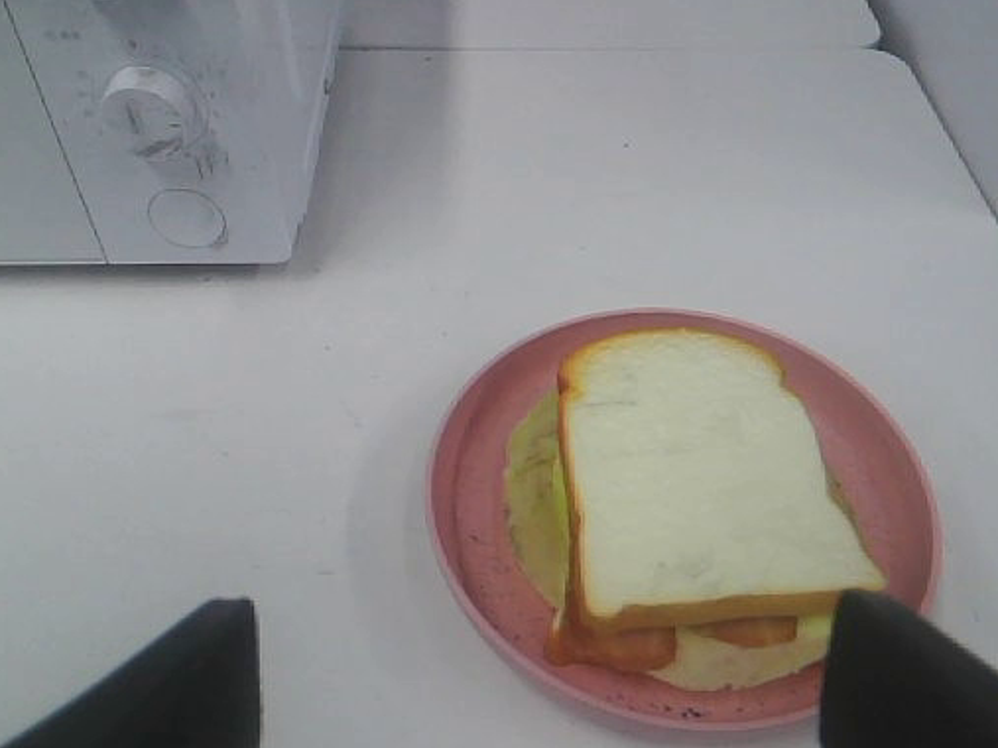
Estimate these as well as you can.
Input: Relative to the gripper, where exactly is the microwave @ column 130, row 115: left/right, above/below, ahead/behind?
Output: The move is 17.0 cm left, 3.9 cm up and 34.6 cm forward.
Input: distance gripper fingertips→the pink plate @ column 455, row 506?
Output: 29.7 cm from the fingertips.
Input: Where does the sandwich @ column 701, row 491 sit laterally compared with the fingertips?
Output: 6.6 cm right or so.
